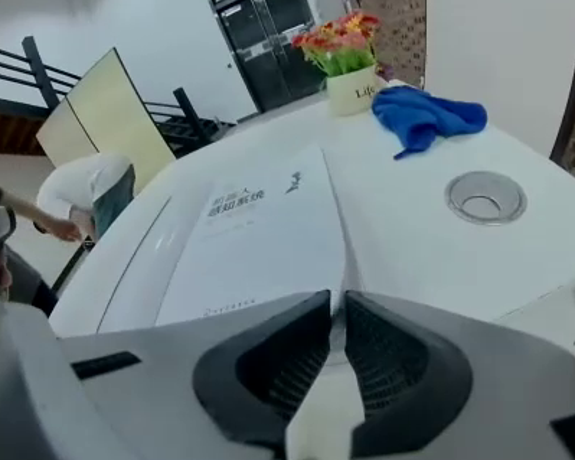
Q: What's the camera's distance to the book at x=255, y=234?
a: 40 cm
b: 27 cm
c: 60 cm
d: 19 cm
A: d
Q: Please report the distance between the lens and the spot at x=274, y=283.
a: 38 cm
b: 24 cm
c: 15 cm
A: c
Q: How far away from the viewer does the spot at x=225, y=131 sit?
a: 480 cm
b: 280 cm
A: a
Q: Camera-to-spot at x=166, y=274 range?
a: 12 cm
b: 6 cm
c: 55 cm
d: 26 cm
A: d
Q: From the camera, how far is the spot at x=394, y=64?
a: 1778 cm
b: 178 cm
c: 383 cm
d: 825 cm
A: b
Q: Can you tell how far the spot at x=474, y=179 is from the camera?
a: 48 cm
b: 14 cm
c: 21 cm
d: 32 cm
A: b
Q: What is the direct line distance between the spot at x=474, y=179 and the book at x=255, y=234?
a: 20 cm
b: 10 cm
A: a
